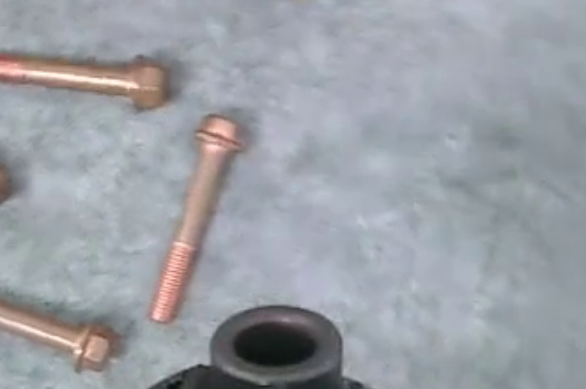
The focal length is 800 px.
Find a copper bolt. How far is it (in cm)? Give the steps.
Location: (220, 140)
Edges: (149, 315), (227, 121)
Size in the image = sqrt((227 - 149)^2 + (315 - 121)^2) = 209 px
Real size ≈ 7.3 cm
Distance = focal length * real size / size in the image = 800 * 7.3 / 209 = 27.9 cm
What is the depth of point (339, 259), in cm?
29.3
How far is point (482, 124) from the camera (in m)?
0.297
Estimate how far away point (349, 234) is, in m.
0.293
